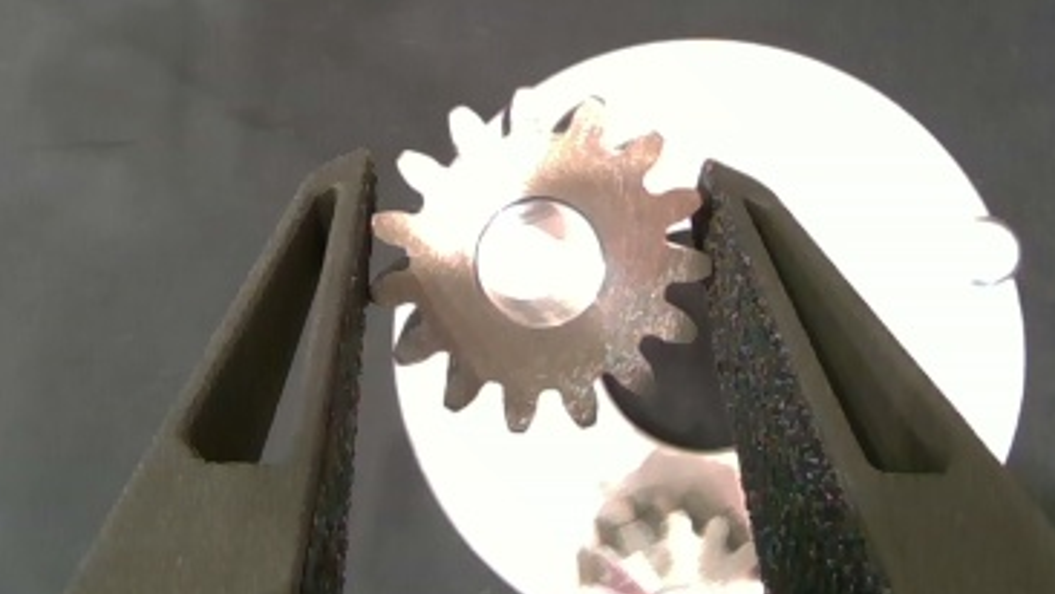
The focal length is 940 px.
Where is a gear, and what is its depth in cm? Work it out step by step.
Pixel: (508, 292)
Edge pixels: (525, 90), (551, 386)
Apparent span = √((551 − 525)² + (386 − 90)²) = 297 px
Physical span ≈ 3.5 cm
Distance from the camera = focal length × physical span / apparent span = 940 × 3.5 / 297 = 11.1 cm
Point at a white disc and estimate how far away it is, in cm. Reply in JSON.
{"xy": [748, 105], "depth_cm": 21.4}
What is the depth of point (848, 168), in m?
0.21
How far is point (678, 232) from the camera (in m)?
0.12
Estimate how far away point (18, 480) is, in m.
0.23
